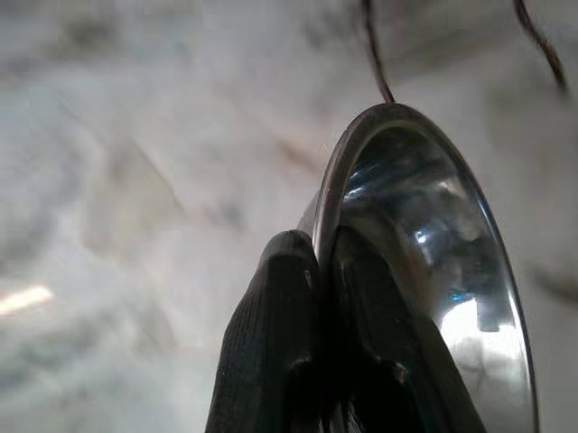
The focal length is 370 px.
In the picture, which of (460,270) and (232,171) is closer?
(460,270)

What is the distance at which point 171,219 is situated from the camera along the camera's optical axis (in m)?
0.89

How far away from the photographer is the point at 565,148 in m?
0.89

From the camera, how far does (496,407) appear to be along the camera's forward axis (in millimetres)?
186

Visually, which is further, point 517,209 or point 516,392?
point 517,209

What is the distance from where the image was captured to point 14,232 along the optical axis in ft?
3.06

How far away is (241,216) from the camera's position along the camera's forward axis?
87.4 cm

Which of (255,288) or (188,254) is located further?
(188,254)

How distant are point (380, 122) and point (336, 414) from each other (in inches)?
3.56

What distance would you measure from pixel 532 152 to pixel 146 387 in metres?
1.04

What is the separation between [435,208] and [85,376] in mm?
885

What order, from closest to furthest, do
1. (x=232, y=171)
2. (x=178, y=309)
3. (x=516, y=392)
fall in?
(x=516, y=392), (x=178, y=309), (x=232, y=171)

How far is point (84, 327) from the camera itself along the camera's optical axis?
82.1 centimetres

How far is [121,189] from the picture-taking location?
954 mm

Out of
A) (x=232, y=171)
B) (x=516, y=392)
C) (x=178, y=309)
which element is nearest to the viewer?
(x=516, y=392)

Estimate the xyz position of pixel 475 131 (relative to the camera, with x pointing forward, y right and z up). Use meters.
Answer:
(0.926, 0.466, 0.222)

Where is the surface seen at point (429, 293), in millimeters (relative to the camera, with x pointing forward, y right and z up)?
(202, 76, -42)

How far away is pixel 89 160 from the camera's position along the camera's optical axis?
1.02m

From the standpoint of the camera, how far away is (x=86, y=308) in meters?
0.83

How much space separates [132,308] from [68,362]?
0.19 m

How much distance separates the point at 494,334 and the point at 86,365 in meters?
0.87

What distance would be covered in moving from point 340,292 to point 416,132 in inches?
4.21

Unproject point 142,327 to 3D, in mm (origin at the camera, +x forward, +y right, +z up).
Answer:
(799, -329, -238)
